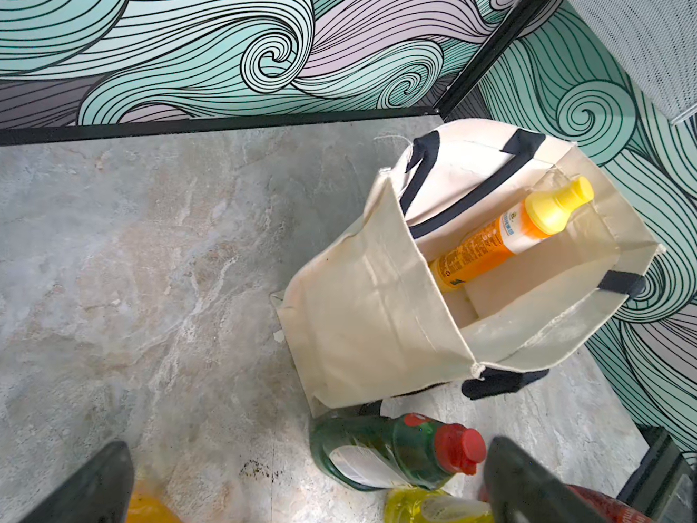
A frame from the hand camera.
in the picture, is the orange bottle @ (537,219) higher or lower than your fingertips higher
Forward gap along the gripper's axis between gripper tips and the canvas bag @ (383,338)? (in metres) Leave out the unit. 0.163
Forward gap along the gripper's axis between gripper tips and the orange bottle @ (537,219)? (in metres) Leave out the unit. 0.338
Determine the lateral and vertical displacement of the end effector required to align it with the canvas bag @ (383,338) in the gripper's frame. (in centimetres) 6.1 right and 10.1 down
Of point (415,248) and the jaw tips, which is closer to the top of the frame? point (415,248)
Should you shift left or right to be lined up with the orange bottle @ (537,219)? right
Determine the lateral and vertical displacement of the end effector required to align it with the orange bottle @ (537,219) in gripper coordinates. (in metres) 0.281 right and 0.077 down
